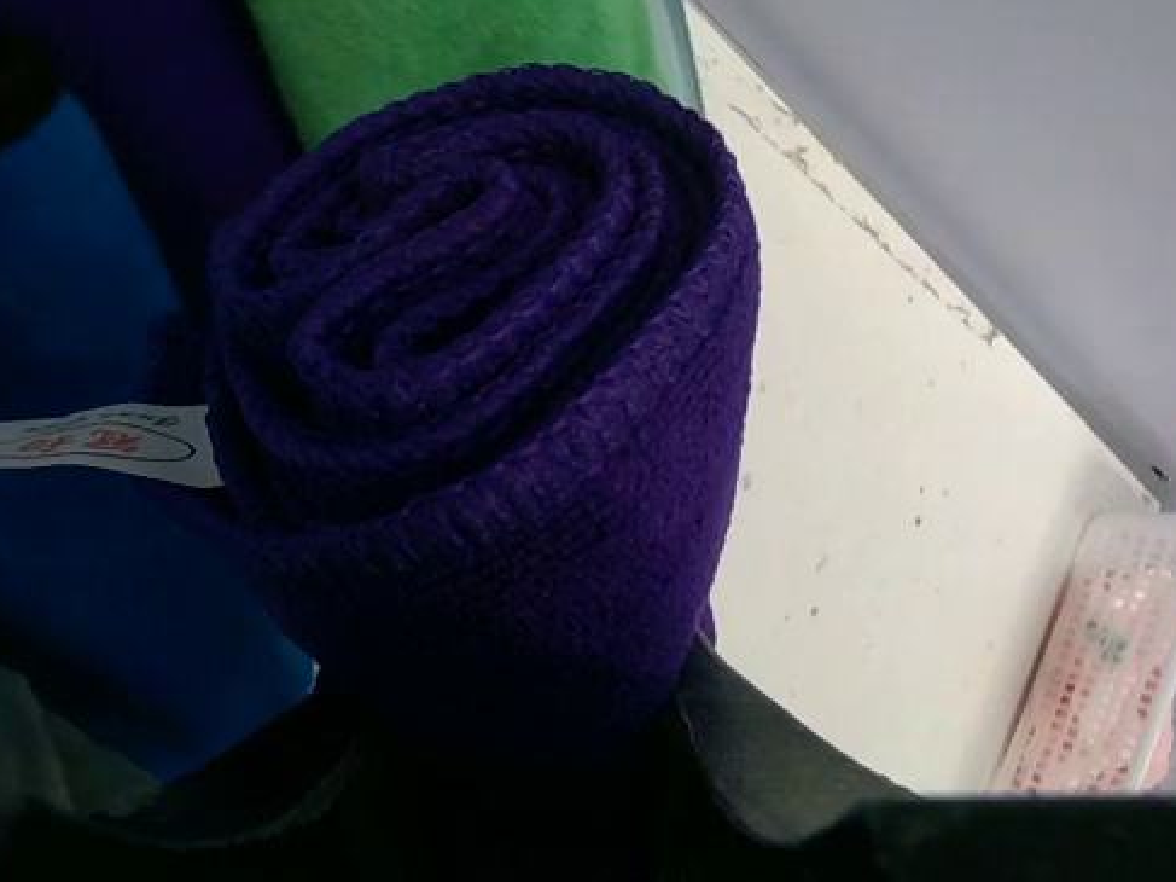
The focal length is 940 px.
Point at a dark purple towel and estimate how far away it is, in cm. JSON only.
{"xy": [472, 363], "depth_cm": 7.9}
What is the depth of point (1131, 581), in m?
0.711
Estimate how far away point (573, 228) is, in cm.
9.2
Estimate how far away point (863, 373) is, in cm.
50.0
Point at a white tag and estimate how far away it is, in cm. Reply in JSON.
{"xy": [143, 441], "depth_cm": 12.5}
